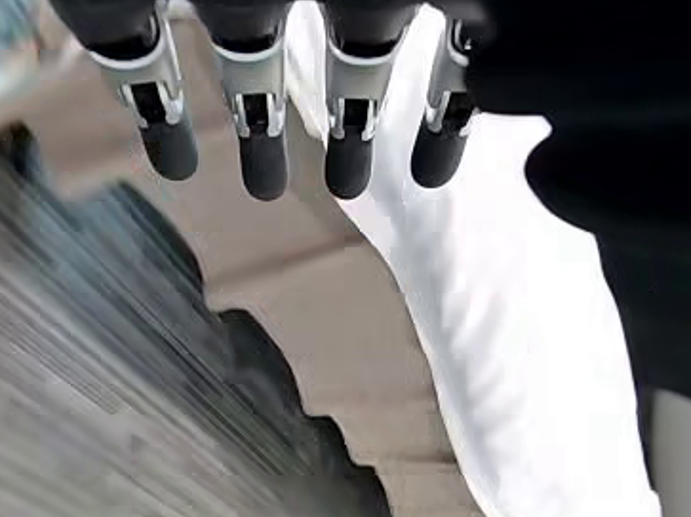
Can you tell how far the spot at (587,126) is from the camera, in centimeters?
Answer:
7.6
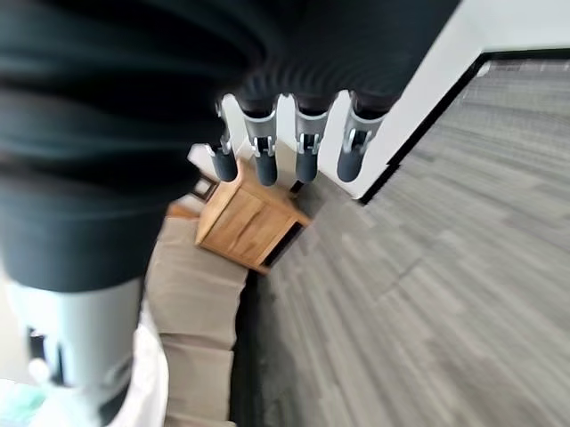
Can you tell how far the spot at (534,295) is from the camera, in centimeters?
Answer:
56.1
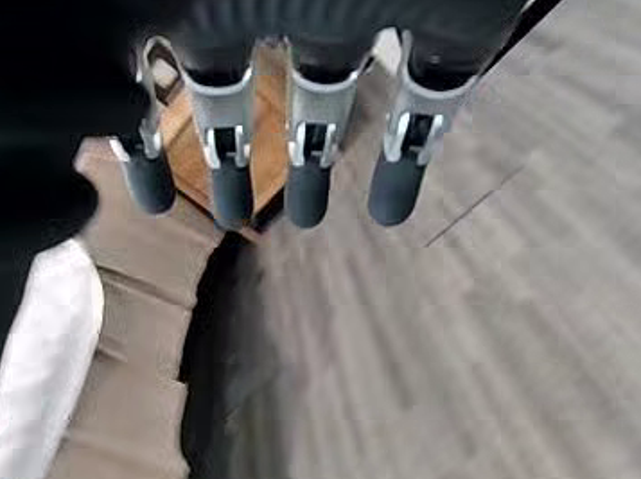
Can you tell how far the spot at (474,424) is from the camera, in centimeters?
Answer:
81.0
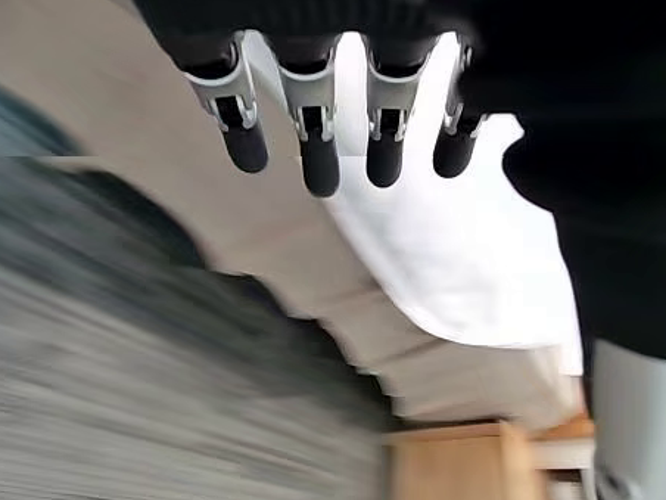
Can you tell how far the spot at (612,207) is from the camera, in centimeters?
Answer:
7.0
